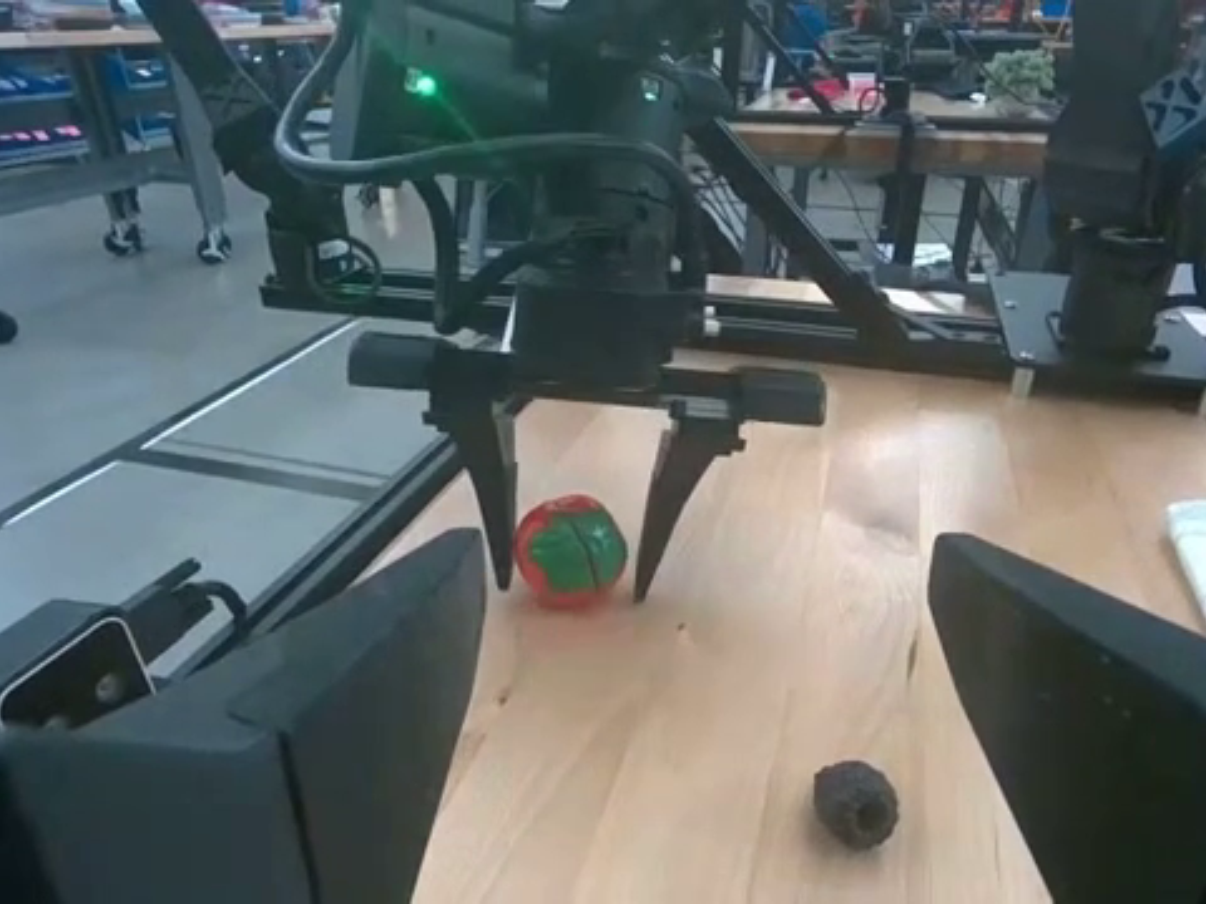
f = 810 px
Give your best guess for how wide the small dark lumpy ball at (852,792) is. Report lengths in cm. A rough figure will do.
2 centimeters
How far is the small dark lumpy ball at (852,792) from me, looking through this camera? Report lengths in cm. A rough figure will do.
23 centimeters
